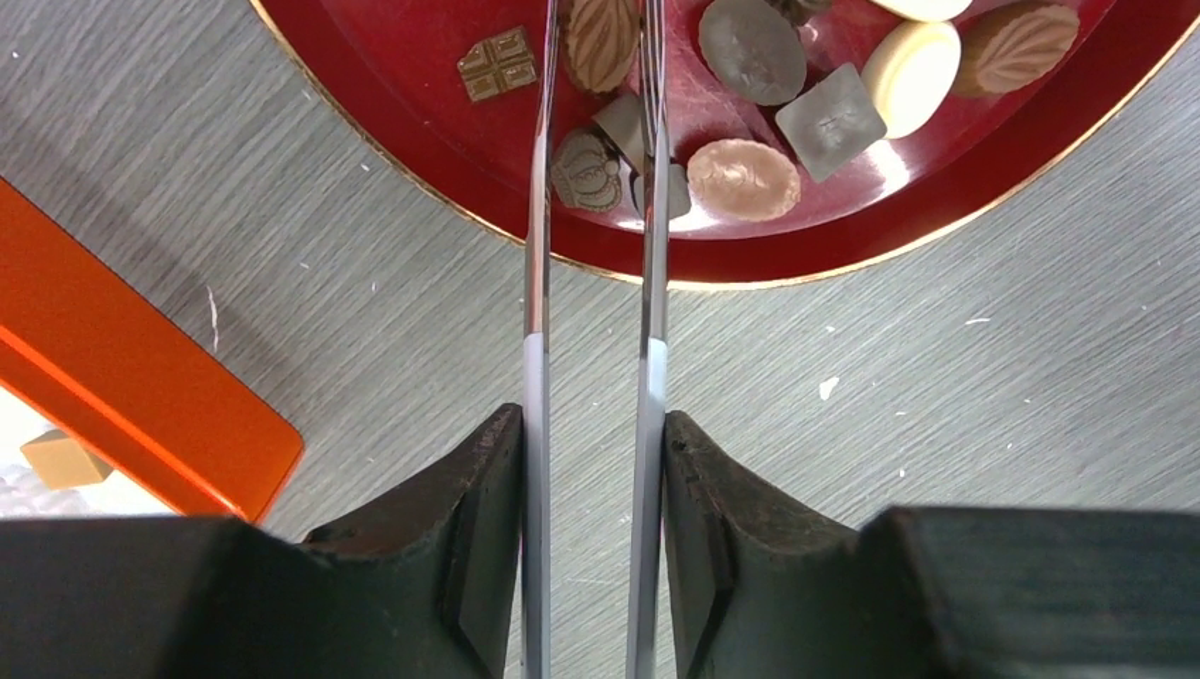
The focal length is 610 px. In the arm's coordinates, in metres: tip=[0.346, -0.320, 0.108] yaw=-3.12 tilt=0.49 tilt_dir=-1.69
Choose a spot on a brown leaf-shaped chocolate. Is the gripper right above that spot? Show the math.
Brown leaf-shaped chocolate: pixel (602, 27)
Spot straight below the gripper: (576, 301)
Gap right in the image ≈ 0.009 m
Gap up in the image ≈ 0.091 m
Image right, in the arm's axes = (cos(yaw), sin(yaw)) = (cos(-3.12), sin(-3.12)) = (-1.000, -0.022)
Image up, in the arm's axes = (-sin(yaw), cos(yaw)) = (0.022, -1.000)
Move = gap right * image right + gap up * image up = 0.009 * (-1.000, -0.022) + 0.091 * (0.022, -1.000) = (-0.007, -0.091) m
New position = tip + move = (0.346, -0.320) + (-0.007, -0.091) = (0.339, -0.411) m
Distance to move = sqrt((-0.007)^2 + (-0.091)^2) = 0.091 m
Lined up (within 0.02 m)? 0.091 >= 0.02, so no
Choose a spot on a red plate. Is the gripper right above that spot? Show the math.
Red plate: pixel (381, 48)
Spot straight below the gripper: (576, 301)
Gap right in the image ≈ -0.058 m
Gap up in the image ≈ 0.086 m
Image right, in the arm's axes = (cos(yaw), sin(yaw)) = (cos(-3.12), sin(-3.12)) = (-1.000, -0.022)
Image up, in the arm's axes = (-sin(yaw), cos(yaw)) = (0.022, -1.000)
Move = gap right * image right + gap up * image up = -0.058 * (-1.000, -0.022) + 0.086 * (0.022, -1.000) = (0.060, -0.085) m
New position = tip + move = (0.346, -0.320) + (0.060, -0.085) = (0.406, -0.405) m
Distance to move = sqrt(0.060^2 + (-0.085)^2) = 0.104 m
Lined up (within 0.02 m)? 0.104 >= 0.02, so no
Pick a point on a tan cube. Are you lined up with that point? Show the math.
Tan cube: pixel (68, 467)
Spot straight below the gripper: (576, 301)
Gap right in the image ≈ -0.189 m
Gap up in the image ≈ -0.054 m
Image right, in the arm's axes = (cos(yaw), sin(yaw)) = (cos(-3.12), sin(-3.12)) = (-1.000, -0.022)
Image up, in the arm's axes = (-sin(yaw), cos(yaw)) = (0.022, -1.000)
Move = gap right * image right + gap up * image up = -0.189 * (-1.000, -0.022) + (-0.054) * (0.022, -1.000) = (0.188, 0.058) m
New position = tip + move = (0.346, -0.320) + (0.188, 0.058) = (0.534, -0.262) m
Distance to move = sqrt(0.188^2 + 0.058^2) = 0.197 m
Lined up (within 0.02 m)? 0.197 >= 0.02, so no
